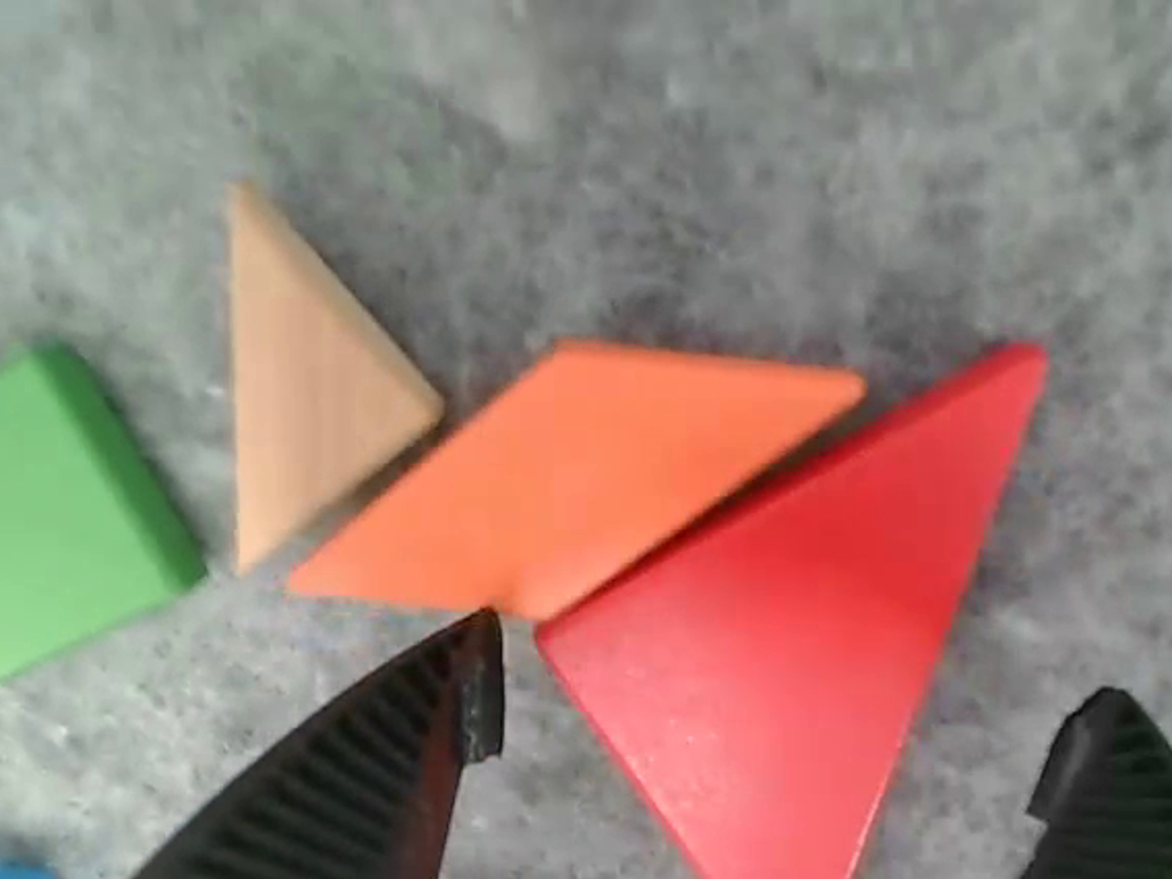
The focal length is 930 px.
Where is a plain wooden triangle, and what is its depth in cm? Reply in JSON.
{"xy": [304, 393], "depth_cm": 12.3}
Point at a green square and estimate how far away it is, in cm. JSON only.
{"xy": [27, 509], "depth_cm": 12.9}
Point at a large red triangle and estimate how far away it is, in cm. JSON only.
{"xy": [825, 602], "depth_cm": 12.3}
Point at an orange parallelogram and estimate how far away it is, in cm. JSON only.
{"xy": [586, 466], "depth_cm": 12.2}
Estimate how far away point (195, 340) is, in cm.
12.8
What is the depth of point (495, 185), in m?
0.117
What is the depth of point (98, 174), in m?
0.122
